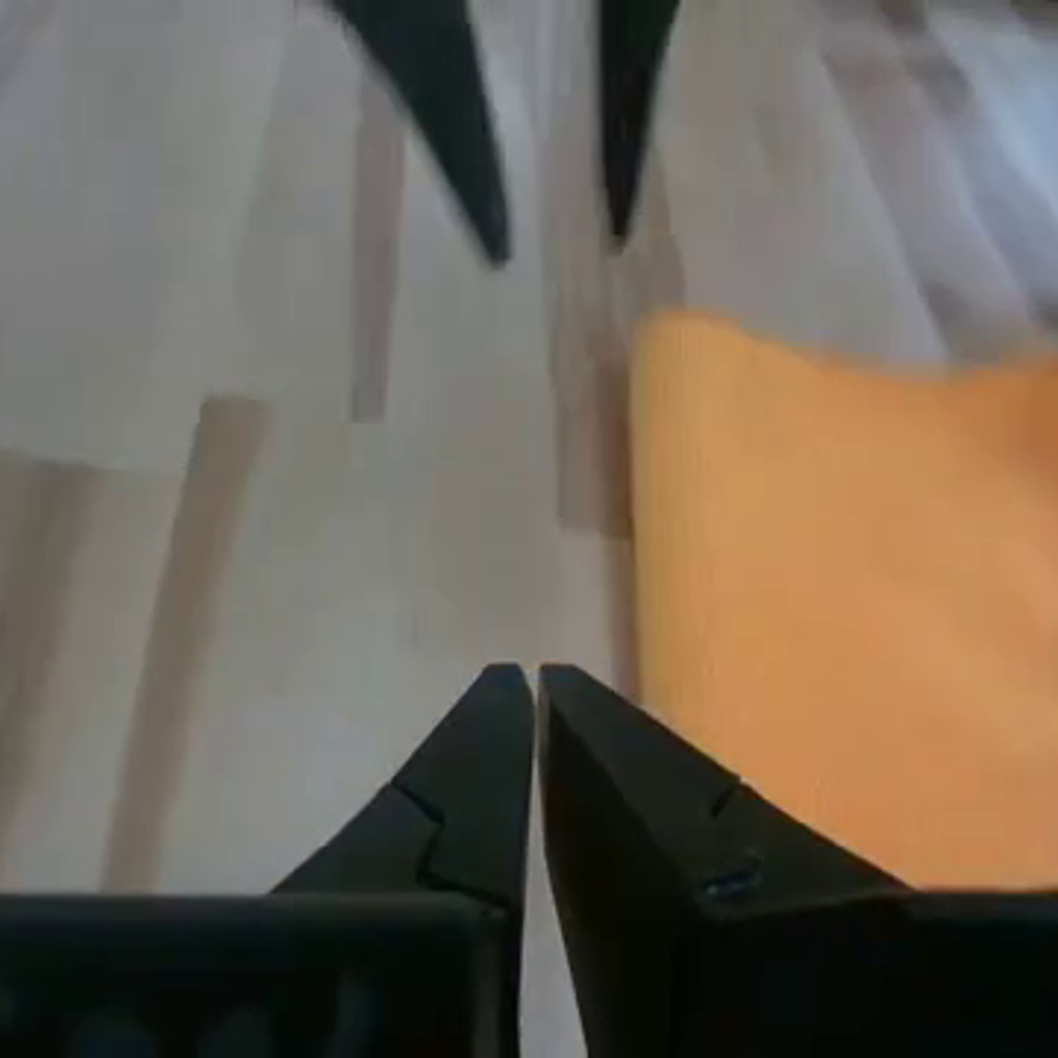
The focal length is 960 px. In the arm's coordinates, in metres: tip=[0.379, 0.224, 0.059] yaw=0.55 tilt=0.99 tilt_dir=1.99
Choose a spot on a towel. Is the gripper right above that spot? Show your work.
Towel: at (906, 648)
Going straight down, the gripper lands at: (408, 879)
Error right in the image ≈ 0.120 m
Error up in the image ≈ 0.060 m
Image right, in the arm's axes = (cos(yaw), sin(yaw)) = (cos(0.55), sin(0.55)) = (0.853, 0.523)
Image up, in the arm's axes = (-sin(yaw), cos(yaw)) = (-0.523, 0.853)
Move = error right · image right + error up · image up = 0.120 · (0.853, 0.523) + 0.060 · (-0.523, 0.853) = (0.071, 0.114) m
New position = tip + move = (0.379, 0.224) + (0.071, 0.114) = (0.450, 0.338) m
Length of the move = √(0.071² + 0.114²) = 0.134 m
Lined up (within 0.02 m)? 0.134 ≥ 0.02, so no
